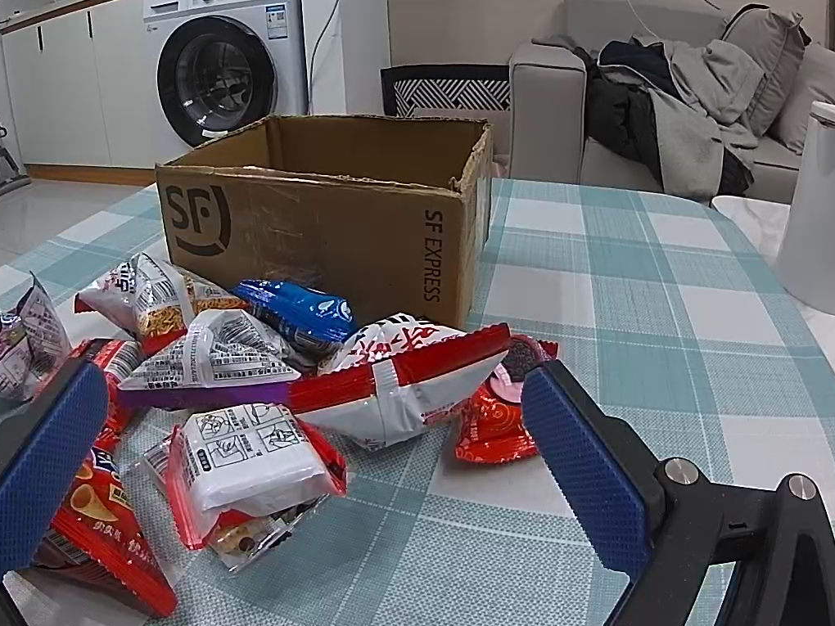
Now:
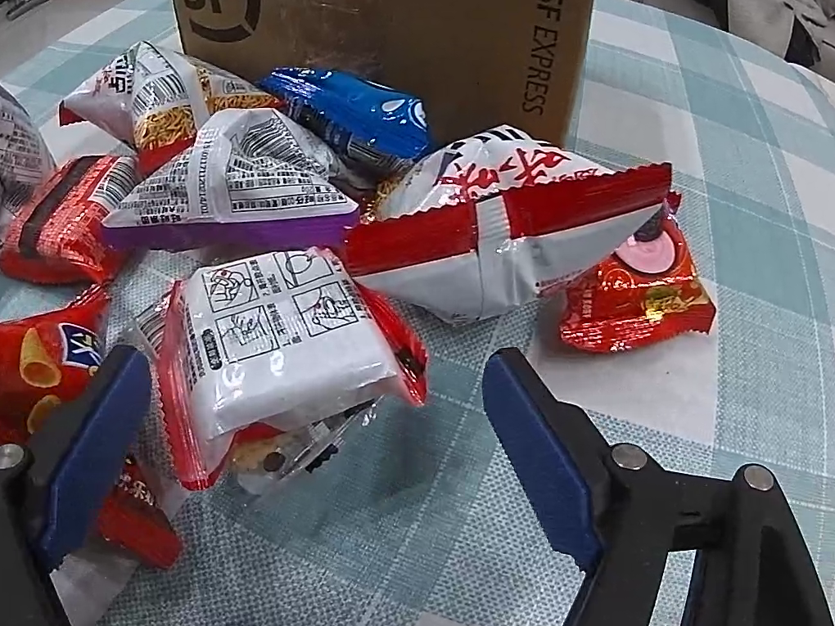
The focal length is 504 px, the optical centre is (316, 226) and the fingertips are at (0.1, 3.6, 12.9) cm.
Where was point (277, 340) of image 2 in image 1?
[246, 454]
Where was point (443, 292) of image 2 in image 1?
[356, 424]
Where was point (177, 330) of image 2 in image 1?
[177, 454]
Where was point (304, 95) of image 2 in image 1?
[263, 300]
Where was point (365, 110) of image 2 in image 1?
[306, 309]
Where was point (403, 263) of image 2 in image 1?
[327, 405]
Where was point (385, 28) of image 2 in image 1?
[322, 246]
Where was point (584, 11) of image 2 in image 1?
[460, 221]
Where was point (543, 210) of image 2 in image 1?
[419, 365]
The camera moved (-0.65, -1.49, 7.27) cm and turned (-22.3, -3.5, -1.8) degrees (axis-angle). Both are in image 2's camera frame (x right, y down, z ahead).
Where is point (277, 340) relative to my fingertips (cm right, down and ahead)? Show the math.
Match in image 1: (246, 454)
Lens distortion: too large to triangulate
Depth ≈ 11.7 cm
Right of the camera = (x - centre x) × depth / focal length = (277 - 316) × 11.7 / 504 = -0.9 cm
Down from the camera = (y - centre y) × depth / focal length = (340 - 226) × 11.7 / 504 = 2.6 cm
From the fingertips = (right, down, depth) - fingertips = (-0.9, 2.6, 11.7) - (0.1, 3.6, 12.9) = (-1.0, -1.0, -1.2) cm
Would closing now pinch that exact spot? maybe
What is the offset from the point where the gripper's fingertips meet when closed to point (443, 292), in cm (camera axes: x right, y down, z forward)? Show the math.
Match in image 1: (356, 424)
Lens distortion: too large to triangulate
Depth ≈ 12.3 cm
Right of the camera = (x - centre x) × depth / focal length = (443 - 316) × 12.3 / 504 = 3.1 cm
Down from the camera = (y - centre y) × depth / focal length = (292 - 226) × 12.3 / 504 = 1.6 cm
From the fingertips = (right, down, depth) - fingertips = (3.1, 1.6, 12.3) - (0.1, 3.6, 12.9) = (3.0, -2.0, -0.6) cm
Would closing now pinch that exact spot? no
